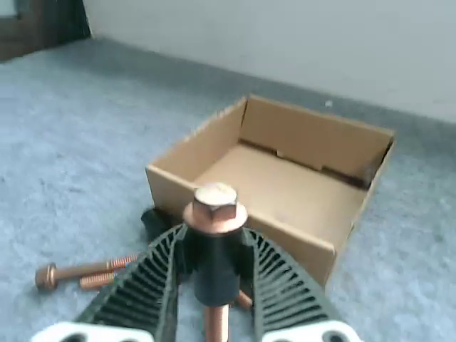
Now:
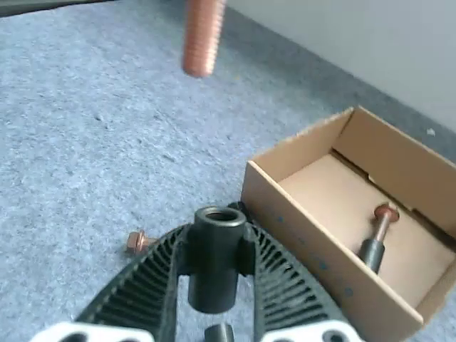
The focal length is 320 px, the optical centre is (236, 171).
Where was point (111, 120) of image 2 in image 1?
[8, 171]
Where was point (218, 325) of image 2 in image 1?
hidden
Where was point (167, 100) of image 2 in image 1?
[68, 137]
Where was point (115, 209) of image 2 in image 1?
[21, 255]
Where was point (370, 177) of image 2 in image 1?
[278, 153]
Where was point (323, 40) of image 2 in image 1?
[214, 50]
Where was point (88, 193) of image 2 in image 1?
out of view
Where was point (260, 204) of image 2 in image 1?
[173, 202]
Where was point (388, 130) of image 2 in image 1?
[279, 104]
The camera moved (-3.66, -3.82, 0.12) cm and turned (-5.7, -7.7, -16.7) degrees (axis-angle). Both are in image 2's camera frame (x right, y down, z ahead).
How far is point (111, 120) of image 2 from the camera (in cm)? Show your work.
In image 1: (8, 171)
Lens distortion: small
Without the rotation = (8, 171) rotated by (5.7, 7.7, 16.7) degrees = (78, 85)
Parallax in y = 85 - 120 = -35 px
Pixels from centre = 85 - 171 = -86 px
Depth = (focal length · move down - pixels from centre · move ahead) / parallax = (320 · (-3.82) - (-86) · 0.12) / (-35) = (-1222.4 - (-10.32)) / (-35) = -1212.08 / (-35) = 34.6 cm
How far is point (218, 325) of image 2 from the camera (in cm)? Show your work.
In image 1: hidden, so can't triangulate
Depth ≈ 20.1 cm
